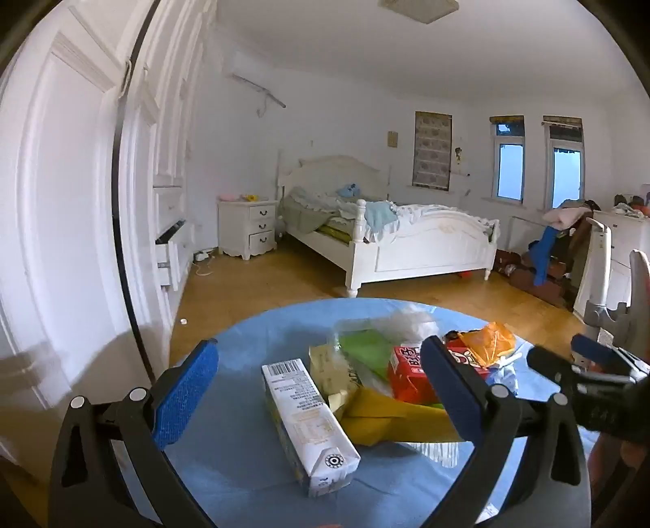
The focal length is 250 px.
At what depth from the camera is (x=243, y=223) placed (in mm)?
2401

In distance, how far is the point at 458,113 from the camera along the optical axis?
314.6 centimetres

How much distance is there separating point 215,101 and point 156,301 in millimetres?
2268

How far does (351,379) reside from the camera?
207 millimetres

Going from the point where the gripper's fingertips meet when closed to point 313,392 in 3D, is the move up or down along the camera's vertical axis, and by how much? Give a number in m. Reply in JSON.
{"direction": "down", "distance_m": 0.058}

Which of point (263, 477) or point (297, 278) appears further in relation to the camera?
point (297, 278)

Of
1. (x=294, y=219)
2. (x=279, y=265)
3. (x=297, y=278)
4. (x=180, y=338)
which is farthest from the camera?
(x=294, y=219)

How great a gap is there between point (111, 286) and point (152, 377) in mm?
368

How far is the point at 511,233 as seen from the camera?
2731mm

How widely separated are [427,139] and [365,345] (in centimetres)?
442.3

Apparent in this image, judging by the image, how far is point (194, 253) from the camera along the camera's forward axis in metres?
2.33

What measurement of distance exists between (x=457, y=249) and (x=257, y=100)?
2859mm

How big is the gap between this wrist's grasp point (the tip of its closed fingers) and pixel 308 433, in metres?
0.07

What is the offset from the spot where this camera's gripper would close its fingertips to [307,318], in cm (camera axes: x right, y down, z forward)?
(-1.7, 3.7, 25.1)

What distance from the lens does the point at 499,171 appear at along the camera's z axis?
9.476ft

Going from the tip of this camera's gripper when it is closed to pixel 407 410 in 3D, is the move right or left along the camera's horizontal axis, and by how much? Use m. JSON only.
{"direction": "right", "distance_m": 0.065}

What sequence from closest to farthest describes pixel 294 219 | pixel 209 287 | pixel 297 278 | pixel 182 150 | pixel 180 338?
pixel 180 338 < pixel 182 150 < pixel 209 287 < pixel 297 278 < pixel 294 219

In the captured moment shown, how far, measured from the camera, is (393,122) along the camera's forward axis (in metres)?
3.55

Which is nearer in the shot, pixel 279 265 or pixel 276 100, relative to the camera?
pixel 279 265

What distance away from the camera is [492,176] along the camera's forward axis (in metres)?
3.01

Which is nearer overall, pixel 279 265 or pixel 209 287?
pixel 209 287

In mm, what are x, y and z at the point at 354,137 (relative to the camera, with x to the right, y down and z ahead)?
(555, -2059, 3423)

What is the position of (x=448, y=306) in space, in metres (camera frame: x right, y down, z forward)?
(1.004, 0.264, 1.743)

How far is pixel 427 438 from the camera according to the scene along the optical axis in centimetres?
14.5

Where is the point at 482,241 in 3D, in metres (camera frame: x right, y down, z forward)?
(1.703, -0.314, 2.188)

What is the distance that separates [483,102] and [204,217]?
4520 mm

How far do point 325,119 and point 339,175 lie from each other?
884 millimetres
